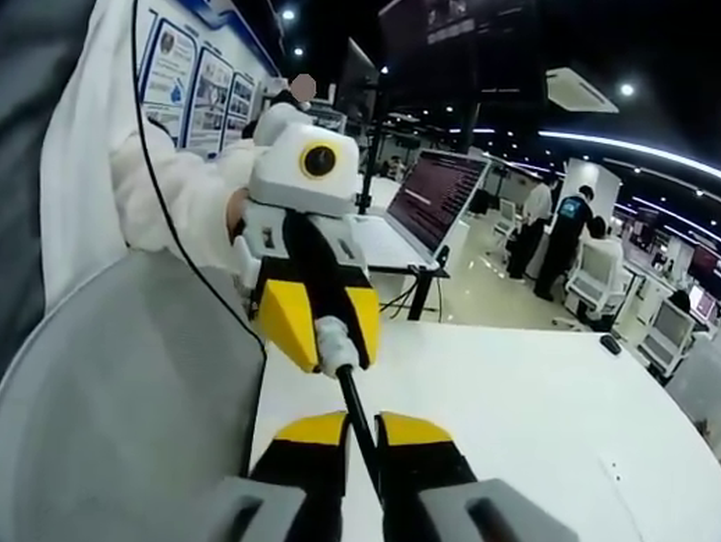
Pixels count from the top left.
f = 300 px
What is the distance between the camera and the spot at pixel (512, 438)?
37.7 centimetres.
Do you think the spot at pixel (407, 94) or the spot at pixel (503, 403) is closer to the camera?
That's the spot at pixel (503, 403).
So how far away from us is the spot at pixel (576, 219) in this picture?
I'd estimate 263.3 centimetres.
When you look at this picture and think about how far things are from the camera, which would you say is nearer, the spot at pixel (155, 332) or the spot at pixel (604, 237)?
The spot at pixel (155, 332).
